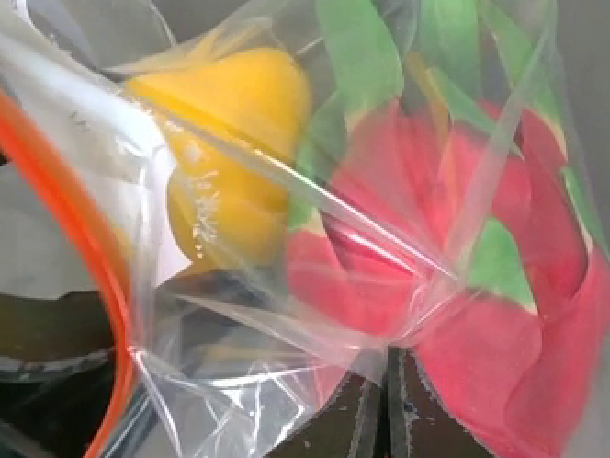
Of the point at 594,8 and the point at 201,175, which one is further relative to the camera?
the point at 594,8

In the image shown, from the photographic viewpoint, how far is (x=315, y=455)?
0.09 metres

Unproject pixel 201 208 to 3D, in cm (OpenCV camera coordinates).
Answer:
(-2.5, -0.5, 18.2)

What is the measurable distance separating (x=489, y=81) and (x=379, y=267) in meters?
0.09

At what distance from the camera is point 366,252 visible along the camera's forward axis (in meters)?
0.17

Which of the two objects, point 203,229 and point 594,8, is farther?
point 594,8

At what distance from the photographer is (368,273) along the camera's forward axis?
0.17 meters

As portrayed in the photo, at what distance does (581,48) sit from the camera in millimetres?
246

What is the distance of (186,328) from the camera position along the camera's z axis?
18.3 cm

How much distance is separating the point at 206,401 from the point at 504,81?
0.433 ft

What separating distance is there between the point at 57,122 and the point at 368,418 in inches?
4.37

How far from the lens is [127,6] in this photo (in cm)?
30.0

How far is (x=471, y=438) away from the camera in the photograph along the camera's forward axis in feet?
0.32

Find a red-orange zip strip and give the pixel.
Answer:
[61,206]

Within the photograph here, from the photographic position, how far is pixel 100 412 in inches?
7.46

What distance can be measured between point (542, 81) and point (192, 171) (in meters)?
0.13

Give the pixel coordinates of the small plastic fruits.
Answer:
(460, 286)

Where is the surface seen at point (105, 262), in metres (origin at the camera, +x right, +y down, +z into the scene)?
(-0.045, 0.008, 0.170)
